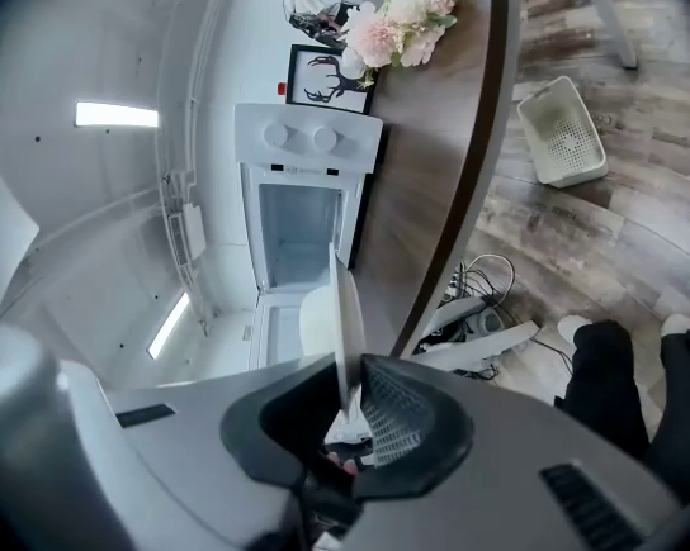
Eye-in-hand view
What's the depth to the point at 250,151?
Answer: Around 26.1 cm.
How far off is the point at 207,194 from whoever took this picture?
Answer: Around 290.9 cm.
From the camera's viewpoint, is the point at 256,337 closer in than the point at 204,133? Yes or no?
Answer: Yes.
